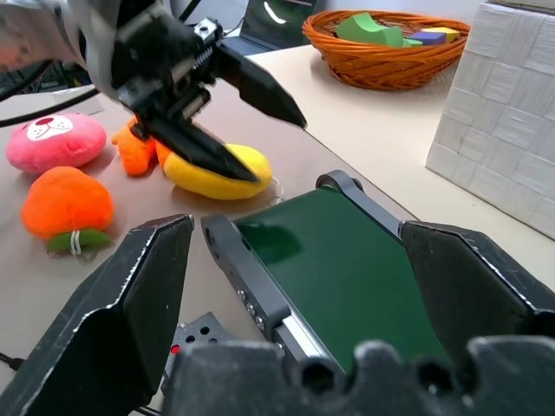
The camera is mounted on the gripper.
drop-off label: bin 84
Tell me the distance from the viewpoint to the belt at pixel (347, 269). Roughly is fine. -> 207 mm
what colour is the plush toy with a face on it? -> The plush toy with a face is pink.
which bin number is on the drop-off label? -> Bin 84.
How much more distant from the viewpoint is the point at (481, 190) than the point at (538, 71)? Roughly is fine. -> 74 mm
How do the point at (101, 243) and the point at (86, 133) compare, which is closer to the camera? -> The point at (101, 243)
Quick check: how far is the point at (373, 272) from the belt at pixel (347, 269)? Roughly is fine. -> 15 mm
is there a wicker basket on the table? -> Yes, there's a wicker basket towards the back of the table.
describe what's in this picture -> A wrist view of a small green conveyor on a table, with another robot gripper above it, soft toys to the left, a basket of coloured blocks at the back and a white textured box on the right.
